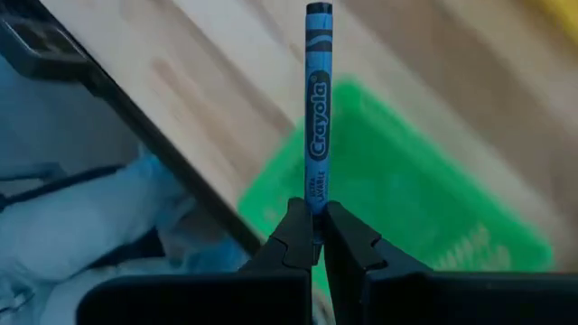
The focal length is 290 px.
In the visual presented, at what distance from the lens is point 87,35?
277mm

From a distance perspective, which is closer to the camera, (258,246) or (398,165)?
(398,165)

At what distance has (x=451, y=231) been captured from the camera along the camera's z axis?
219 millimetres

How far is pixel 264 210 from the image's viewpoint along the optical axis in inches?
8.12

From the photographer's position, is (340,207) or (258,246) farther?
(258,246)

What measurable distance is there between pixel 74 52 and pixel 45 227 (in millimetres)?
532

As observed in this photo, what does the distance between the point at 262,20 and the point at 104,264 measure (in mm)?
713

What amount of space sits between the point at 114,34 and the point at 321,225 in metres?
0.29

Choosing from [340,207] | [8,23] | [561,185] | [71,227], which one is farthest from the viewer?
[71,227]

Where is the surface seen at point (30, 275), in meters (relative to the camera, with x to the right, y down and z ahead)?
(-0.564, 0.243, 0.619)

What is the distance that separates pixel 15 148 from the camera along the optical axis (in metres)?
0.90

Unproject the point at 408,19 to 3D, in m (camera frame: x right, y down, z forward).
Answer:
(0.080, -0.100, 0.204)

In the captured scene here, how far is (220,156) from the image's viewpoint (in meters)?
0.26

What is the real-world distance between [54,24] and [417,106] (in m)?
0.34

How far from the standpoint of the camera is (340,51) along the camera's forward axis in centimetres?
21.9

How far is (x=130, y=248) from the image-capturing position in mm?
707

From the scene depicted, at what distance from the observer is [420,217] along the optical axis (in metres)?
0.22
